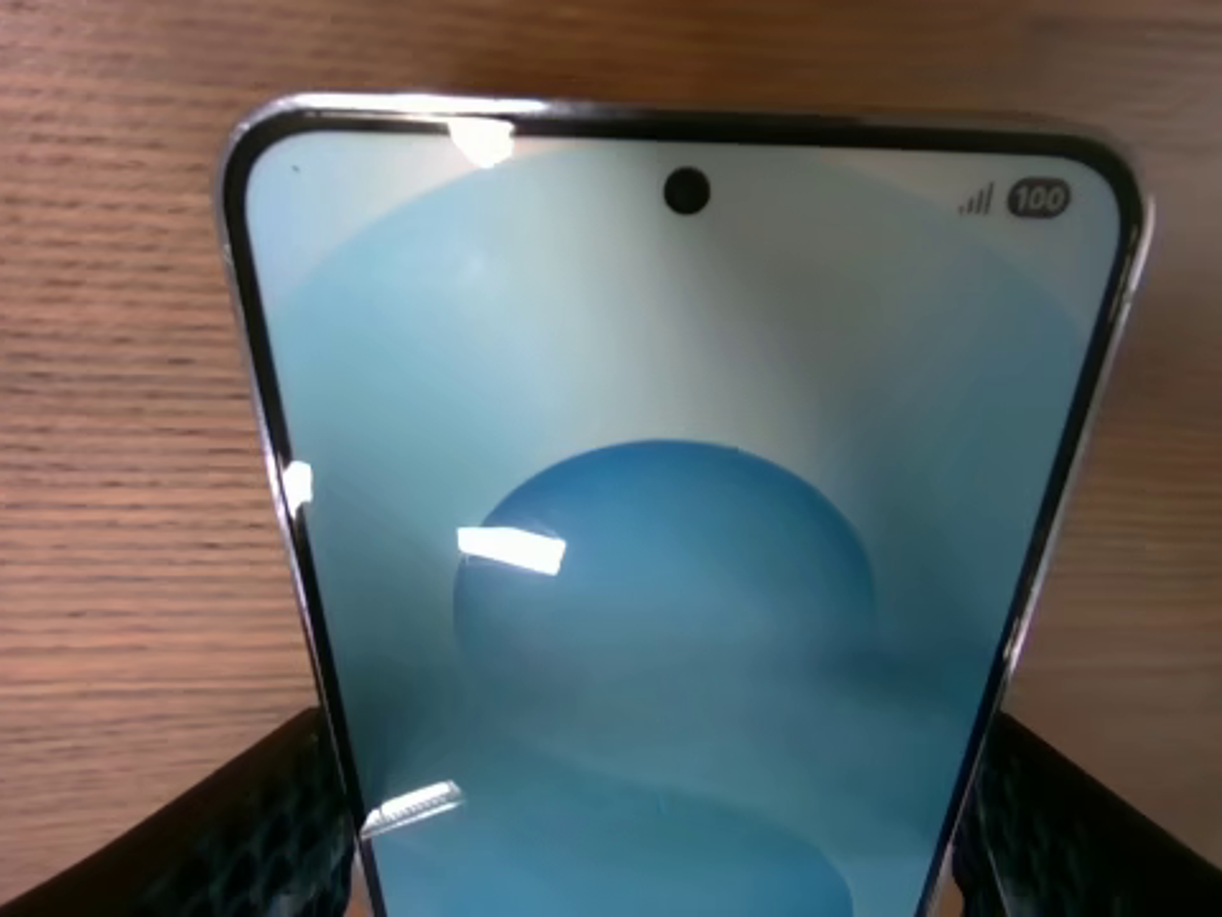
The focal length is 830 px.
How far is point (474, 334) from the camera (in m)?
0.067
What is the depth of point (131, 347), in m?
0.096
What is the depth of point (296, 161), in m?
0.061
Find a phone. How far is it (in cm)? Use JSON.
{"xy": [683, 355], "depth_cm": 6.8}
